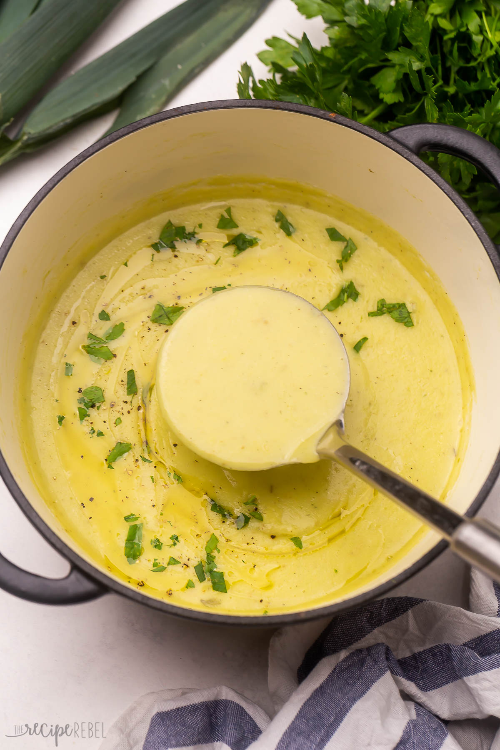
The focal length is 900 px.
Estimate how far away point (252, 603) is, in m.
0.396
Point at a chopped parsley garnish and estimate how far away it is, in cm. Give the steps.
Location: (393, 312)
Edge pixels: (377, 307), (411, 317)
Size in the image = √((411 − 377)² + (317 − 307)²) = 35 px
True size ≈ 1.7 cm
Distance from the camera = focal length × true size / size in the image = 900 × 1.7 / 35 = 43.7 cm
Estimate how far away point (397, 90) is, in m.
0.420
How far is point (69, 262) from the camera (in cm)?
43.0
